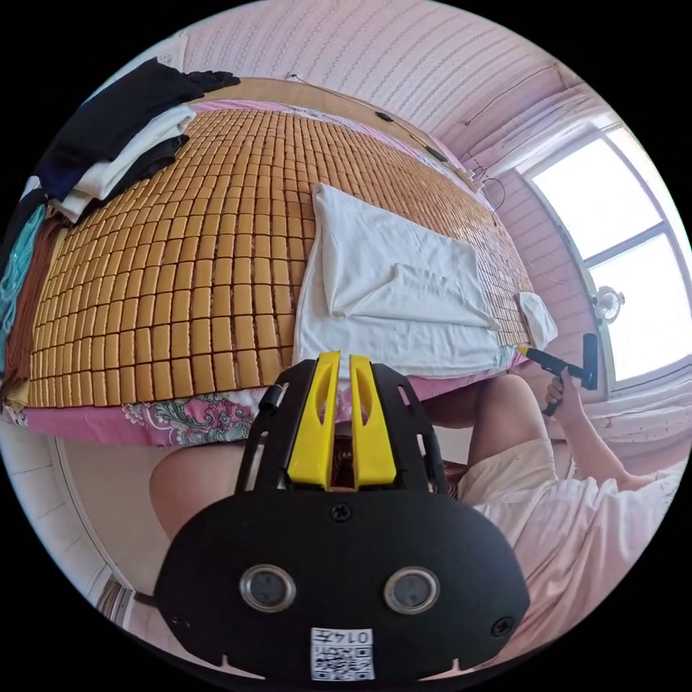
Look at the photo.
How far away does the spot at (522,326) sit from the point where this was shot?
A. 0.590 meters B. 1.284 meters
Answer: A.
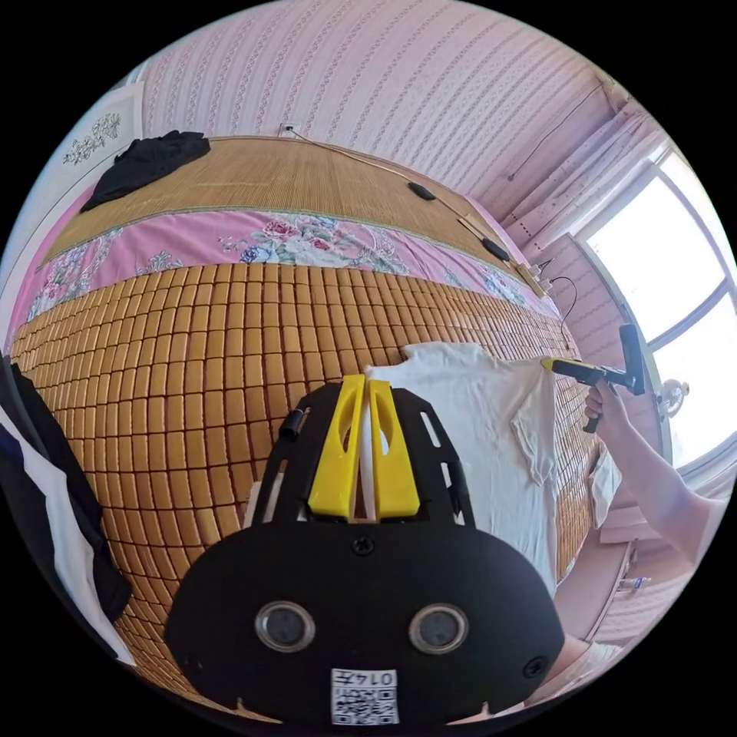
How far away does the spot at (400,299) sit from the point where this was shot?
A. 0.366 meters B. 0.191 meters
Answer: A.
